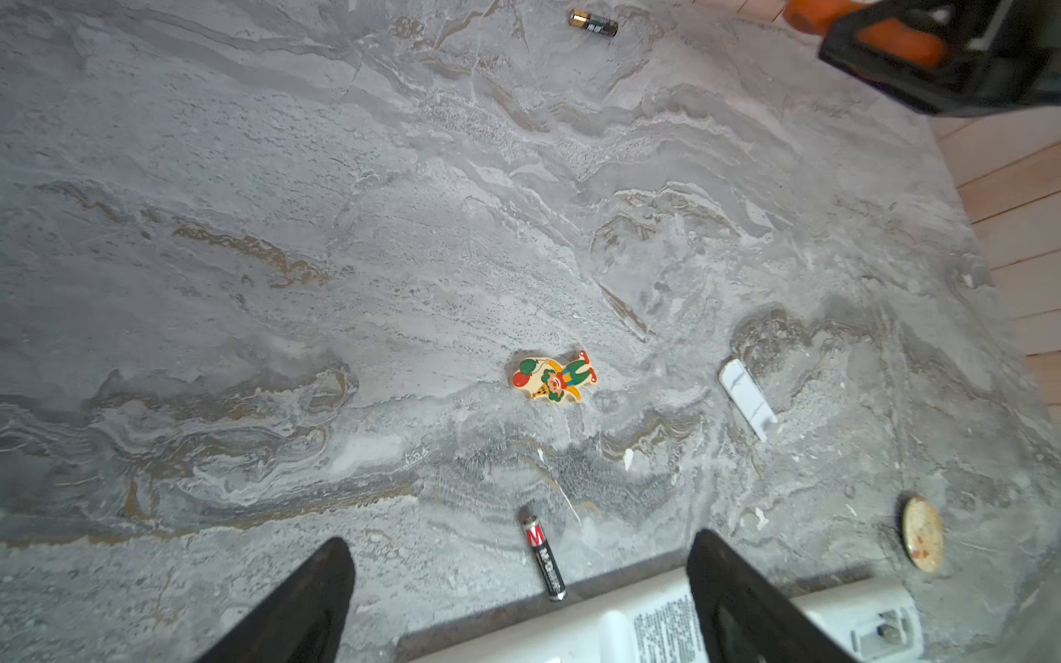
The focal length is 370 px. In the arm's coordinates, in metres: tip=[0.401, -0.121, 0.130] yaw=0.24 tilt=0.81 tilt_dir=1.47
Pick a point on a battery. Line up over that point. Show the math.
Battery: at (536, 537)
Spot straight below the gripper: (445, 506)
Gap right in the image ≈ 0.049 m
Gap up in the image ≈ -0.016 m
Image right, in the arm's axes = (cos(yaw), sin(yaw)) = (cos(0.24), sin(0.24)) = (0.971, 0.238)
Image up, in the arm's axes = (-sin(yaw), cos(yaw)) = (-0.238, 0.971)
Move = gap right × image right + gap up × image up = 0.049 × (0.971, 0.238) + (-0.016) × (-0.238, 0.971) = (0.051, -0.004) m
Target = tip + move = (0.401, -0.121) + (0.051, -0.004) = (0.452, -0.125) m
Length of the move = √(0.051² + (-0.004)²) = 0.051 m
Lined up before moving (within 0.02 m)? 0.051 ≥ 0.02, so no
